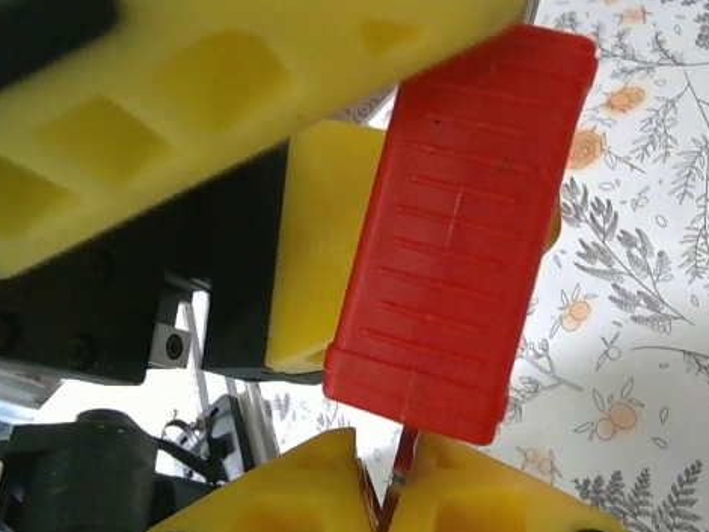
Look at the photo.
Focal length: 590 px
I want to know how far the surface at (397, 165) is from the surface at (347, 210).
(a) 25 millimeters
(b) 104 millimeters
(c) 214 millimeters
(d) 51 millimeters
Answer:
d
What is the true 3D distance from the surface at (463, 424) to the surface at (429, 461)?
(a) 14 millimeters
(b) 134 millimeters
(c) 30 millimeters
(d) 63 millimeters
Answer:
a
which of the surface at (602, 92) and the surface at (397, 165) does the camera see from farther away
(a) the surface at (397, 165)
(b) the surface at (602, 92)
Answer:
b
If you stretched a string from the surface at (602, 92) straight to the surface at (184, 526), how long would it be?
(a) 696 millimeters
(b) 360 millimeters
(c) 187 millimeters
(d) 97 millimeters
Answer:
b
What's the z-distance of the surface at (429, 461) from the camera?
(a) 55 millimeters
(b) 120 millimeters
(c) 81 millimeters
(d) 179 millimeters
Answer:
c
